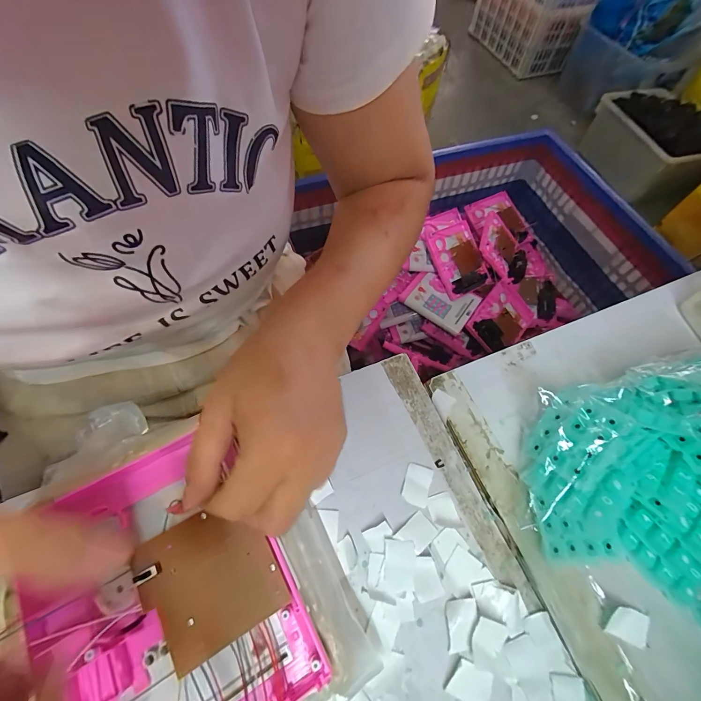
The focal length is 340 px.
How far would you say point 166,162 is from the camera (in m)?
0.15

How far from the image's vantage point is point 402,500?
0.861ft

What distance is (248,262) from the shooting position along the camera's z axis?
0.799ft

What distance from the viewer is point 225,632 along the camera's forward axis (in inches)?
7.64

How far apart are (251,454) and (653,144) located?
68.85 inches

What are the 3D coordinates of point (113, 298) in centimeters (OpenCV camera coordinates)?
(-13.2, -2.9, 19.0)

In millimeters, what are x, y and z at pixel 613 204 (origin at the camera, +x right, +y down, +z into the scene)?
(624, -348, 809)

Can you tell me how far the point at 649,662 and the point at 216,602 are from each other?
10.90 inches

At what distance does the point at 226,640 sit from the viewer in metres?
0.19

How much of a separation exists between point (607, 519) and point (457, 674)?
0.14 m

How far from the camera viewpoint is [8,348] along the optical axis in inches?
7.24

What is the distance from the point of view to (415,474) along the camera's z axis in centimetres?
27.0

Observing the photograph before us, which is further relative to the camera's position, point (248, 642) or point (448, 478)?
point (448, 478)

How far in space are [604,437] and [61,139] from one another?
1.119 ft

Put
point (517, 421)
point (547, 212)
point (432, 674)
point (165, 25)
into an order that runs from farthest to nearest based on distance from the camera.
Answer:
point (547, 212)
point (517, 421)
point (432, 674)
point (165, 25)

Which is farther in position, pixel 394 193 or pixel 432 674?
pixel 394 193

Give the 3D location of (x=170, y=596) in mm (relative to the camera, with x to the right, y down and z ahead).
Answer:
(-104, 143, 197)

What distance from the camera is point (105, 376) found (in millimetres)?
316

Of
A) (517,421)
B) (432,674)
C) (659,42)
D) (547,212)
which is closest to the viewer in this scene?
(432,674)

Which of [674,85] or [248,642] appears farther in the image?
[674,85]

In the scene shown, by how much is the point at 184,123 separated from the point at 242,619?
261 mm

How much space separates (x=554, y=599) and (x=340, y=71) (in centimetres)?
36.9

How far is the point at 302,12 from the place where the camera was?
0.18 m
